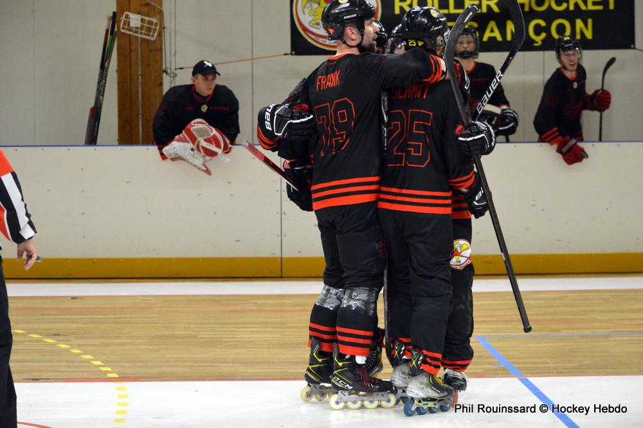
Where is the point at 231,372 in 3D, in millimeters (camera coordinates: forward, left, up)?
(8164, 421, -740)

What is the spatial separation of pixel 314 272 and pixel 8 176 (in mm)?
9686

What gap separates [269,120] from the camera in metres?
7.05

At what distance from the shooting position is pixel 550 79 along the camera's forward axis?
48.4 feet

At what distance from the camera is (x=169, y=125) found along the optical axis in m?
14.4

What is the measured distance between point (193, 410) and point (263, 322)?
13.1 ft

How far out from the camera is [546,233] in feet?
48.1

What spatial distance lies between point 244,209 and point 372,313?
778 centimetres

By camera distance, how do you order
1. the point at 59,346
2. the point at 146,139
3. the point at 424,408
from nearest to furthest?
the point at 424,408
the point at 59,346
the point at 146,139

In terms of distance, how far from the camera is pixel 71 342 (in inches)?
380

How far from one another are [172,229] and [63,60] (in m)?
4.32

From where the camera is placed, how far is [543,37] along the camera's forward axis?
17.2 meters

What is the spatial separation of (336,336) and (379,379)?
27cm

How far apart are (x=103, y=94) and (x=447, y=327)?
35.3ft

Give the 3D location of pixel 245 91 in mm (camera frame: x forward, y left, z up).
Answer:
(18047, 778, 1258)

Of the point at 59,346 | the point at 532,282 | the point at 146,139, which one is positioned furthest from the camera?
the point at 146,139

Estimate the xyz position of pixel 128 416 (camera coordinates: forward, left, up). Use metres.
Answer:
(6.68, 0.73, -0.77)

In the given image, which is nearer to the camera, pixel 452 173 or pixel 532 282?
pixel 452 173

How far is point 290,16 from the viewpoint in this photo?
17.8 meters

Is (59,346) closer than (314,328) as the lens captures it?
No

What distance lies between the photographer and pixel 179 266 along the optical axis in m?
14.7

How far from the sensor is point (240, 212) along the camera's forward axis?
14570 mm
